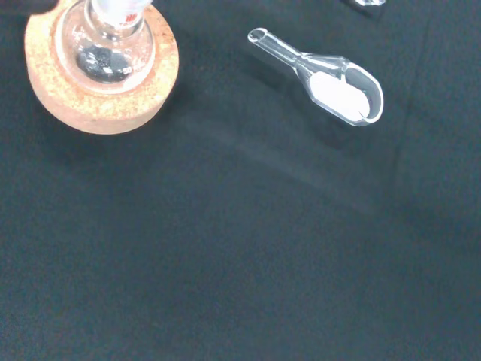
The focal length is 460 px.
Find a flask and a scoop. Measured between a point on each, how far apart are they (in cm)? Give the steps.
Flask: at (104, 45), depth ≈ 22.9 cm
Scoop: at (331, 83), depth ≈ 31.9 cm
Gap in the image plane ≈ 13.0 cm
Depth gap = 31.9 - 22.9 = 9.0 cm
Total distance = sqrt(gap in the image plane^2 + depth gap^2) = sqrt(13.0^2 + 9.0^2) = 15.8 cm
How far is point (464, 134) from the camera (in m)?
0.375
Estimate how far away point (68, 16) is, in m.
0.236
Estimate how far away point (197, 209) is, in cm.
27.9
